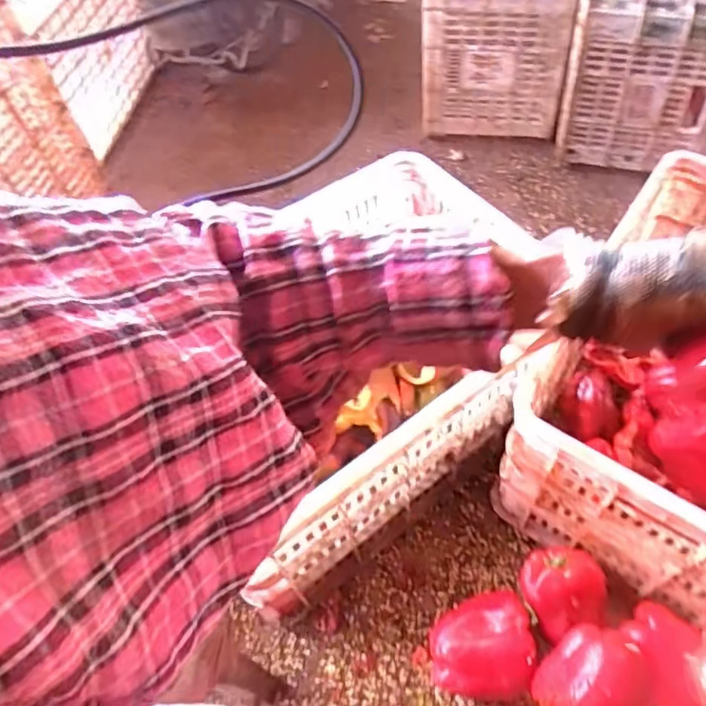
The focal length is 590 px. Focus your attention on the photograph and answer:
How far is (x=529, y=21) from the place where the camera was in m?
1.056

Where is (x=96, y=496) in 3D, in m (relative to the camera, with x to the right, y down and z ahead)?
(-0.084, 0.047, 0.214)

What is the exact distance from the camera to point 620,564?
27.77 inches

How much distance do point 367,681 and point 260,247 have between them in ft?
2.055

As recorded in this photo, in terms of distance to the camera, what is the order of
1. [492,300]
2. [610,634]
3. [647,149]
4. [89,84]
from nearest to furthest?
[492,300]
[610,634]
[647,149]
[89,84]

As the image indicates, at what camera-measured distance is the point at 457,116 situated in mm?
1309

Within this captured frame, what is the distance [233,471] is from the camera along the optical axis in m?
0.259

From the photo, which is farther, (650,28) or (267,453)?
(650,28)

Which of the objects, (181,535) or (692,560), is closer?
(181,535)

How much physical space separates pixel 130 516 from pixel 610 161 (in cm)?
121.3

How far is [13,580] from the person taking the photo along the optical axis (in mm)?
186

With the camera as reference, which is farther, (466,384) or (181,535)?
(466,384)

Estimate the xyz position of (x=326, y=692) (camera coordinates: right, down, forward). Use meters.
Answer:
(-0.027, 0.408, 0.754)

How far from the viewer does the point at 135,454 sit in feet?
0.736

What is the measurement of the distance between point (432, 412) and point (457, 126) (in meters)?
0.946

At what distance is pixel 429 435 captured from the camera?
656mm

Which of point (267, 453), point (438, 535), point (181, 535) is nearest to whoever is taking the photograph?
point (181, 535)

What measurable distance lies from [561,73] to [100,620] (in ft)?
4.104

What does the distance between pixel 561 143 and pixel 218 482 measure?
115.8 centimetres

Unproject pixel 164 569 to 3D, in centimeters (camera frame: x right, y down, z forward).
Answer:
(-6.9, 8.0, 23.7)

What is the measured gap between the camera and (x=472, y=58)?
3.758ft

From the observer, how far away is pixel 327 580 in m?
0.812

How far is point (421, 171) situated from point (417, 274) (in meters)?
0.574
